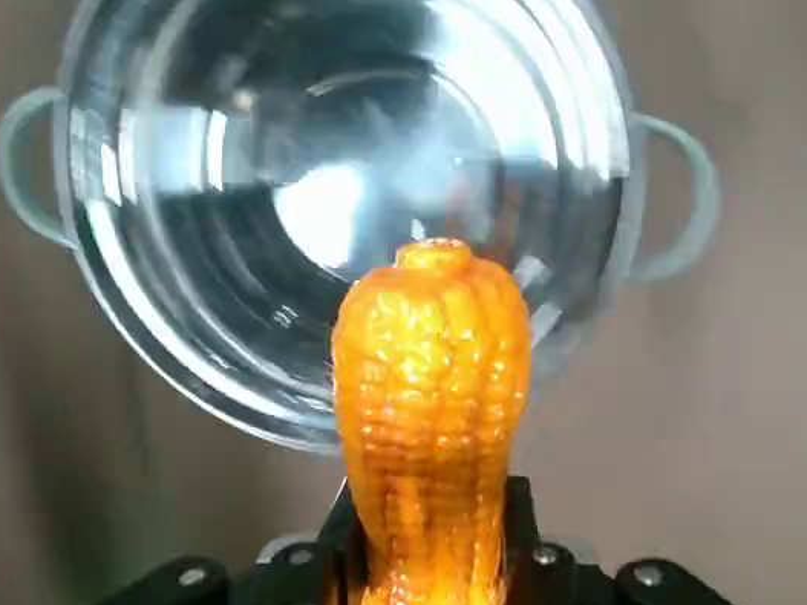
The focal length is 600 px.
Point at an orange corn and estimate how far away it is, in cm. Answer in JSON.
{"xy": [431, 334], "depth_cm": 11.4}
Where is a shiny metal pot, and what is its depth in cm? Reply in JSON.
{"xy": [288, 101], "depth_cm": 32.1}
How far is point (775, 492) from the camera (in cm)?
41.7
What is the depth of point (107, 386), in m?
0.419
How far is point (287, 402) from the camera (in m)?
0.294
